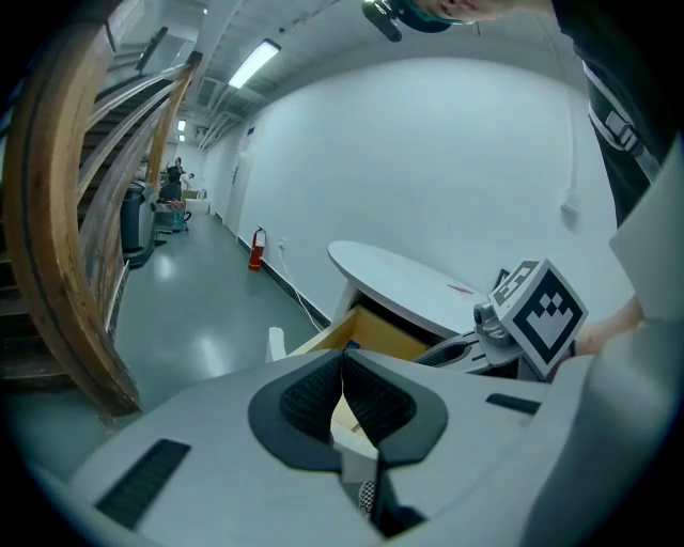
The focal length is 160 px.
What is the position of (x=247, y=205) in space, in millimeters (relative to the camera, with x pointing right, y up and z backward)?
(-1362, 927, -2074)

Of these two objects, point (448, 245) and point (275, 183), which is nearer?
point (448, 245)

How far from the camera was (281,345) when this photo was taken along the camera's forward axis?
0.568 feet

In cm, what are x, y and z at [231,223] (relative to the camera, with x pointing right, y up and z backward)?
(-200.0, 83.1, -256.6)

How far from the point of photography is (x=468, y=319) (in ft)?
0.87

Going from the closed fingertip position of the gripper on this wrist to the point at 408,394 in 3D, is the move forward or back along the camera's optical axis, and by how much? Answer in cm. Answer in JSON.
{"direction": "back", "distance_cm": 5.9}

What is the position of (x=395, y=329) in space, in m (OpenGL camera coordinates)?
(0.145, -0.160, -0.403)

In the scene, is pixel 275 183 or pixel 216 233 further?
pixel 216 233

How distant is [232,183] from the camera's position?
2.59 metres

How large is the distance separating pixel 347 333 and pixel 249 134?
359.9 cm

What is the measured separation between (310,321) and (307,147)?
1.55 metres

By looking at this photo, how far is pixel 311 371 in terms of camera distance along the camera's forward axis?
71 mm

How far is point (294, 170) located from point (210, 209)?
4.10 meters

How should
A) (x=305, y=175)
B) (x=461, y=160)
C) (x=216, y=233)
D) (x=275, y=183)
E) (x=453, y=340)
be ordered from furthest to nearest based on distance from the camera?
(x=216, y=233)
(x=275, y=183)
(x=305, y=175)
(x=461, y=160)
(x=453, y=340)

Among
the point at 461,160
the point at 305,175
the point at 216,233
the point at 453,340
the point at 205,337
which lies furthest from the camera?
the point at 216,233

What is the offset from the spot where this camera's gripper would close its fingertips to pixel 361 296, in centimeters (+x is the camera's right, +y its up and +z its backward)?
(5.0, -2.4, -34.3)

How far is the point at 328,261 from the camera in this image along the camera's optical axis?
3.870 ft

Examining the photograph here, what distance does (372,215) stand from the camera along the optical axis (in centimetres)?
94.8

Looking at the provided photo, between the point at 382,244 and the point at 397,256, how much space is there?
28.2 cm

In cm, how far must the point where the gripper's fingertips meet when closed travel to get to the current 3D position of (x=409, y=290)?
24.2

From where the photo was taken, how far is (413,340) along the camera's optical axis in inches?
15.10

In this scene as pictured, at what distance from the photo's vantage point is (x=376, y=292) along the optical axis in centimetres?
25.2

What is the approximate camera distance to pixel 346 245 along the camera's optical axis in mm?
518

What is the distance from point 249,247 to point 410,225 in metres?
2.04

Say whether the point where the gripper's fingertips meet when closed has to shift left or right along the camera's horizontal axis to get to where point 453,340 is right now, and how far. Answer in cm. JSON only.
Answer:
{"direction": "right", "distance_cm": 13.3}

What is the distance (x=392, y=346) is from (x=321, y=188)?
1.19 metres
